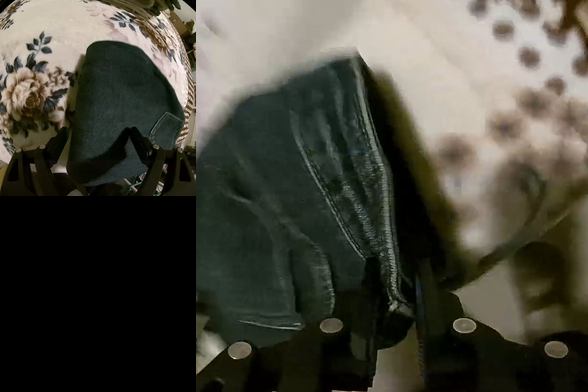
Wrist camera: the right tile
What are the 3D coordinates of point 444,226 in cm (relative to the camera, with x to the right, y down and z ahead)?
(3.2, 1.9, 18.0)

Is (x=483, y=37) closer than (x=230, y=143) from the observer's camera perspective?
Yes

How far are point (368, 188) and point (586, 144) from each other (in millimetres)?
121

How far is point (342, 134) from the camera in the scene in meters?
0.160

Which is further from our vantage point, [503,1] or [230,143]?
[230,143]

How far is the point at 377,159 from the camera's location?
151 millimetres

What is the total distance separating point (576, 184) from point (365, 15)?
160 millimetres

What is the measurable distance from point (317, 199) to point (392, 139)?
0.058 m

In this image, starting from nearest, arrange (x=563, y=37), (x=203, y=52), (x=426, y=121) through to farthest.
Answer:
1. (x=563, y=37)
2. (x=426, y=121)
3. (x=203, y=52)

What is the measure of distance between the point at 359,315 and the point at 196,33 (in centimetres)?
32.2

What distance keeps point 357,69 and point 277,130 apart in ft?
0.232

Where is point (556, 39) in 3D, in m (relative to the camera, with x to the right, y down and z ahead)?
(0.086, -0.081, 0.122)

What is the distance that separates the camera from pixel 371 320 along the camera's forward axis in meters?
0.087

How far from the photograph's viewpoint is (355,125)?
0.510 ft

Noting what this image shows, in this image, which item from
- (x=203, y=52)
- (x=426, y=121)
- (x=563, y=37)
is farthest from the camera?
(x=203, y=52)

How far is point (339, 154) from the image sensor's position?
16.3 centimetres

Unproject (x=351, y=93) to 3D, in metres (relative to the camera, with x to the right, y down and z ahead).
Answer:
(-0.022, -0.055, 0.154)

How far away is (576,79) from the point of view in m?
0.124

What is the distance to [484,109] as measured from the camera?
15.1 cm

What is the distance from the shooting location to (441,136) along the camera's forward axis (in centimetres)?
16.7

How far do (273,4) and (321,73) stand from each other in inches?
3.51

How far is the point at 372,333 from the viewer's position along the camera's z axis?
8.1 cm
